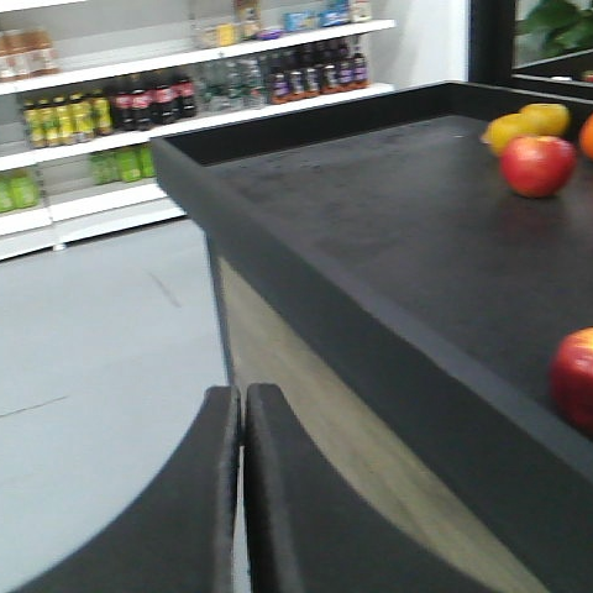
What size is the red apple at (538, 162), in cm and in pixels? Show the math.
Physical size ≈ 8.6 cm
Endpoints: (538, 136), (538, 197)
Size in the image = 197 − 136 = 61 px
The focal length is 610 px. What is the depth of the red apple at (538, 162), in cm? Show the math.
Distance from the camera = focal length × physical size ÷ size in the image = 610 × 8.6 ÷ 61 = 86.0 cm
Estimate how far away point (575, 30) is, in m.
2.497
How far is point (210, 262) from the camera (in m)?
1.269
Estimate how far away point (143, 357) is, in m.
1.894
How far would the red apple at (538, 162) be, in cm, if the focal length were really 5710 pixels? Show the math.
Distance from the camera = focal length × physical size ÷ size in the image = 5710 × 8.6 ÷ 61 = 805.0 cm
